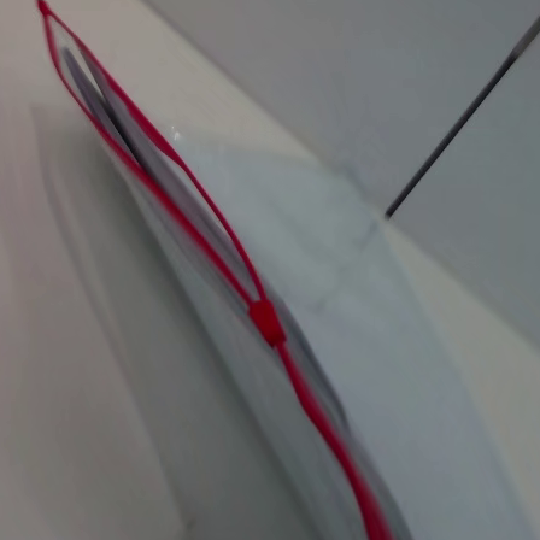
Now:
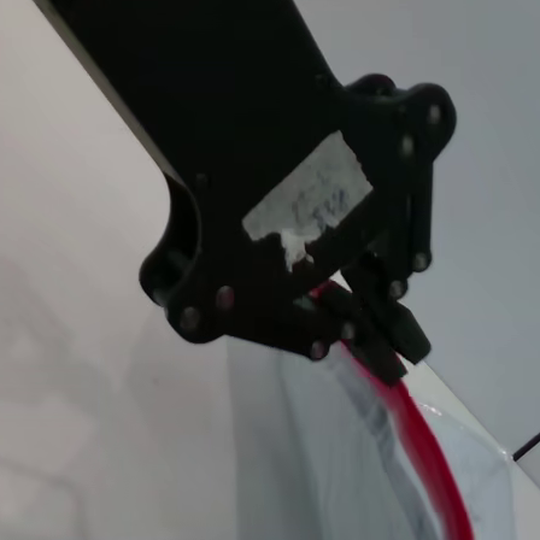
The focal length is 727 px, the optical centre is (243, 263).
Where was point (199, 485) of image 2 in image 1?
[41, 277]
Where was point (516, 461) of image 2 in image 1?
[389, 217]
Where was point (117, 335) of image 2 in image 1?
out of view
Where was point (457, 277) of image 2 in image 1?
[309, 38]
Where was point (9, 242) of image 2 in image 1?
out of view
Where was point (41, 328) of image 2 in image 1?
out of view
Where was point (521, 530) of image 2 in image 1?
[394, 281]
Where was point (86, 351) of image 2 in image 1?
out of view
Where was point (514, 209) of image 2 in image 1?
out of view
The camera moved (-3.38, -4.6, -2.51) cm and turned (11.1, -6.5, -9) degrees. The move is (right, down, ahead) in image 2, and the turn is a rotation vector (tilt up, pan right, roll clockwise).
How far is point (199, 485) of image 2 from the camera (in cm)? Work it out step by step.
In image 1: (41, 277)
Lens distortion: small
With the camera's turn undone = (41, 277) rotated by (-11.1, 6.5, 9) degrees = (114, 392)
Parallax in y = 392 − 485 = -93 px
Pixels from centre = 392 − 263 = 129 px
Depth = (focal length × move down − pixels from centre × move ahead) / parallax = (727 × (-4.6) − 129 × (-2.51)) / (-93) = (-3344.2 − (-323.79)) / (-93) = -3020.41 / (-93) = 32.5 cm
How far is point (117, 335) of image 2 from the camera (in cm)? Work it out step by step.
In image 1: out of view, so can't triangulate
Depth by eye ≈ 37.5 cm
